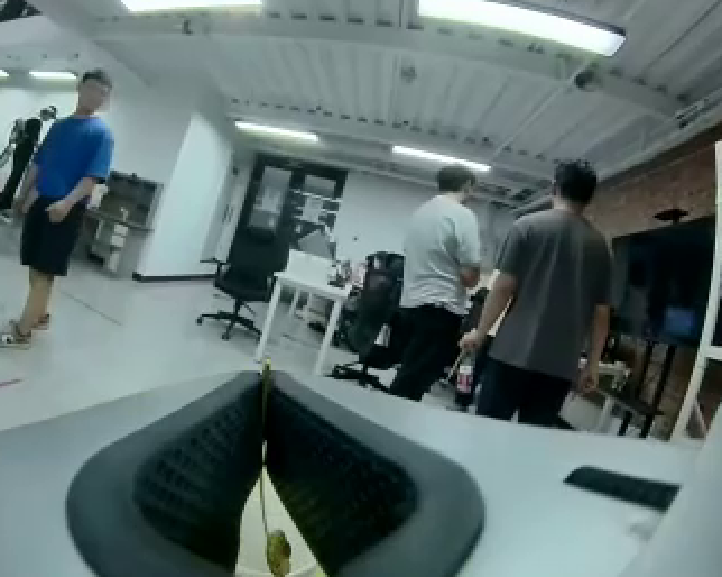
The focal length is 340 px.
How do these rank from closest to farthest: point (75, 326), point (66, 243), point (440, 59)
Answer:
1. point (66, 243)
2. point (75, 326)
3. point (440, 59)

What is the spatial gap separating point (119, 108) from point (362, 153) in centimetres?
391.0

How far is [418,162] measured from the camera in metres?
5.292

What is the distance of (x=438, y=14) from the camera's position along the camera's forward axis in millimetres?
1775

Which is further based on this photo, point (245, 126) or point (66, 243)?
point (245, 126)

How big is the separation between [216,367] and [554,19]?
10.853ft

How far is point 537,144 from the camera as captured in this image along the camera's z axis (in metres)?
4.369

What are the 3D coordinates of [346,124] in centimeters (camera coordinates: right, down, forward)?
(-12.9, -241.0, 472.1)

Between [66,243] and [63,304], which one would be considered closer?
[66,243]

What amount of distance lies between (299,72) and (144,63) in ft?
8.025

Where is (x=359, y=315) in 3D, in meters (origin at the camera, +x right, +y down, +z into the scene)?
(-0.006, 0.219, 2.850)

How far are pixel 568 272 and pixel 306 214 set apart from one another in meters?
4.368

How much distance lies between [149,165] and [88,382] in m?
3.503

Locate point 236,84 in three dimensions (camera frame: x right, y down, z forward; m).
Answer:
(-1.670, -2.904, 4.033)

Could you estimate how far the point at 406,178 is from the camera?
17.928 feet

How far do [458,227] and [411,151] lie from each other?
294.6 centimetres

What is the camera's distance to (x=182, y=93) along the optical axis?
12.516 feet

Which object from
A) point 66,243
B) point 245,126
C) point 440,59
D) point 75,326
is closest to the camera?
point 66,243

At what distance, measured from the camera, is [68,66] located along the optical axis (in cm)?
318.3

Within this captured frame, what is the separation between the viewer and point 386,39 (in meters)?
2.476

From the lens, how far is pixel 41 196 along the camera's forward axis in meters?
1.340

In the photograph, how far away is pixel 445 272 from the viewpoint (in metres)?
2.133

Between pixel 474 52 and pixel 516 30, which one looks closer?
pixel 516 30
